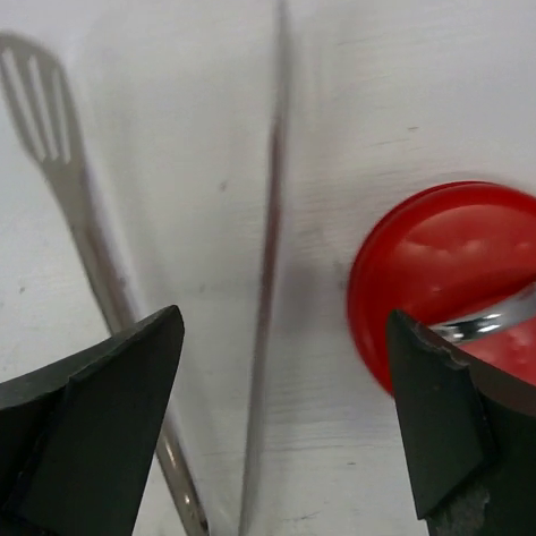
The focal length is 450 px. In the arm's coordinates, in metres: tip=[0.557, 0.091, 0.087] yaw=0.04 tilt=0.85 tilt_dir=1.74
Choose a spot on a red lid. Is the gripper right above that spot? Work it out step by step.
Red lid: at (477, 284)
Spot straight below the gripper: (309, 298)
Gap right in the image: about 0.072 m
Gap up in the image: about 0.010 m
Image right, in the arm's axes = (cos(yaw), sin(yaw)) = (cos(0.04), sin(0.04)) = (0.999, 0.040)
Image up, in the arm's axes = (-sin(yaw), cos(yaw)) = (-0.040, 0.999)
Move = gap right * image right + gap up * image up = 0.072 * (0.999, 0.040) + 0.010 * (-0.040, 0.999) = (0.072, 0.013) m
New position = tip + move = (0.557, 0.091) + (0.072, 0.013) = (0.629, 0.104) m
Length of the move = sqrt(0.072^2 + 0.013^2) = 0.073 m
Lined up (within 0.02 m)? 0.073 >= 0.02, so no
